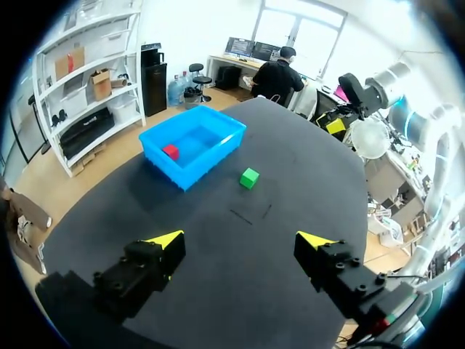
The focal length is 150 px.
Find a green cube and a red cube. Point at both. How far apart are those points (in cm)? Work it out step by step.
Green cube: pixel (249, 177), depth ≈ 33.5 cm
Red cube: pixel (170, 149), depth ≈ 33.2 cm
Difference in the image plane ≈ 19.7 cm
Depth difference = 33.5 - 33.2 = 0.3 cm
Distance = sqrt(difference in the image plane^2 + depth difference^2) = sqrt(19.7^2 + 0.3^2) = 19.7 cm
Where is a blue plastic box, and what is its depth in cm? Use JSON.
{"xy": [204, 134], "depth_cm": 44.1}
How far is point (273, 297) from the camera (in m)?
0.205
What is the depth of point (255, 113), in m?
0.619
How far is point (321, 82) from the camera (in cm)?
211.8
